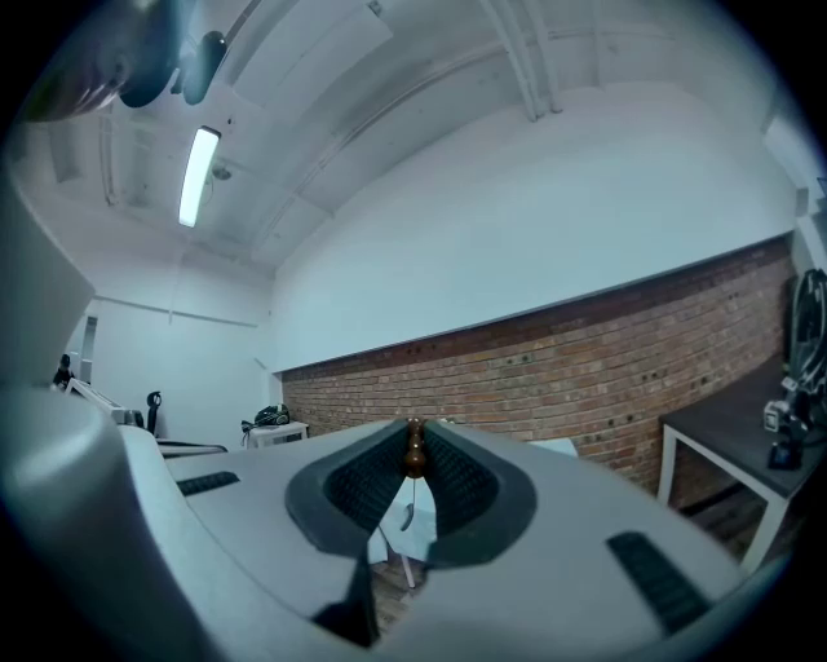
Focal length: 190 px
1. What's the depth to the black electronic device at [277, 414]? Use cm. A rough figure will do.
190 centimetres
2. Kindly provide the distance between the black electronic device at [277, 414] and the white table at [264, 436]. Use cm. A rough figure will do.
35 centimetres
